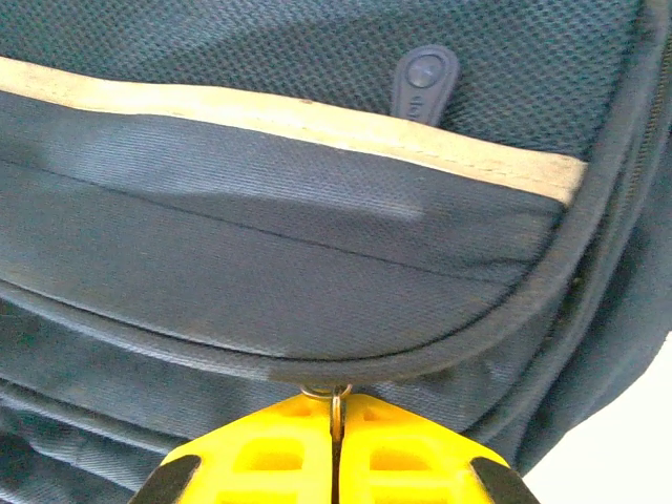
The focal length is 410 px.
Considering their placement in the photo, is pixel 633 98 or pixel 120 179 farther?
pixel 120 179

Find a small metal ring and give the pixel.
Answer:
(334, 396)

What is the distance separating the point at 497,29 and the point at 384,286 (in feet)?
0.194

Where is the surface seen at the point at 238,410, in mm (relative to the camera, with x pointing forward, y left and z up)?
(111, 26, -42)

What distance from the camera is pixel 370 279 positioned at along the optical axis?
0.281ft

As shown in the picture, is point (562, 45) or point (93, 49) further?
point (93, 49)

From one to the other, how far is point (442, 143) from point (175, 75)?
2.62 inches

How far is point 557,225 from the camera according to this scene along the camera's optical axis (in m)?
0.083

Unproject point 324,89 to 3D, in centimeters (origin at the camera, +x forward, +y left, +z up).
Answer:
(9.2, 0.2, 3.7)

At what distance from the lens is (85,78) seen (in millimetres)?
107

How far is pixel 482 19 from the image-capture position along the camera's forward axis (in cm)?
8.7

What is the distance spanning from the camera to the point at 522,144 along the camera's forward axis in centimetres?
8.5

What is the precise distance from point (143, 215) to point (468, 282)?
0.077m

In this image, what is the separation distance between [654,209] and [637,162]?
0.062 ft

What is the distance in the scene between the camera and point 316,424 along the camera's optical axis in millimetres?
74

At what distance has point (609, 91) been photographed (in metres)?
0.083

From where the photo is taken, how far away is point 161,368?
0.116 metres
